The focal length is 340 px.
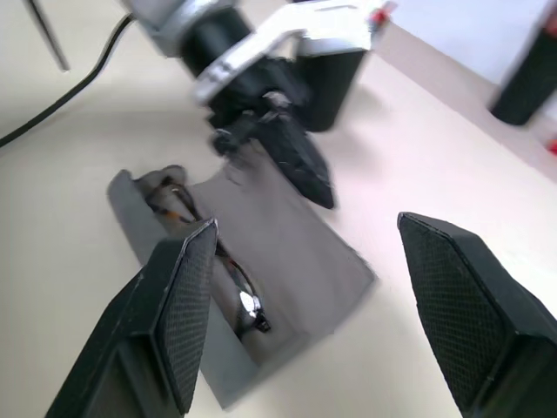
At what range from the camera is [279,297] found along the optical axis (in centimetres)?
21.8

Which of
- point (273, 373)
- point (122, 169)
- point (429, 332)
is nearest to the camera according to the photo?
point (429, 332)

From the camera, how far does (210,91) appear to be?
0.20m

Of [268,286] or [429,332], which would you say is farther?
[268,286]

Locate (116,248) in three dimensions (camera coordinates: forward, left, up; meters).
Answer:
(0.226, 0.104, -0.026)

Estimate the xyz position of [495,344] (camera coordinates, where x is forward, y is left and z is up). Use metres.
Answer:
(0.060, -0.039, -0.024)

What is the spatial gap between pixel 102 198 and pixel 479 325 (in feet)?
0.82

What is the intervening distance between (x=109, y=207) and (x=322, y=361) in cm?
17.8

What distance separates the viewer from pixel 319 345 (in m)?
0.20

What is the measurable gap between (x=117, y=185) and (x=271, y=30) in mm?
145

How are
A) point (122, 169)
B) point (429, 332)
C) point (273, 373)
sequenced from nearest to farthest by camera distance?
1. point (429, 332)
2. point (273, 373)
3. point (122, 169)

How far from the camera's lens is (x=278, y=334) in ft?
0.67

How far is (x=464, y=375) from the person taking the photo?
0.07m

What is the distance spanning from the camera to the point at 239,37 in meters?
0.21

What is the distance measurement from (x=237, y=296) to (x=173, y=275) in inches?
5.93

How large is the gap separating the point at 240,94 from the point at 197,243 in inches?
5.81

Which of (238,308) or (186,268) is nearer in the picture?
(186,268)

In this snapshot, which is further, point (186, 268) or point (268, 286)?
point (268, 286)

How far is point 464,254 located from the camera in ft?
0.23

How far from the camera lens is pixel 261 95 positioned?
0.21m

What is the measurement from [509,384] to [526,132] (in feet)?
1.80

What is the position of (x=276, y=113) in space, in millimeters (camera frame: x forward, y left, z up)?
(217, -1, 60)

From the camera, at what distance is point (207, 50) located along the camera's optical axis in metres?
0.21
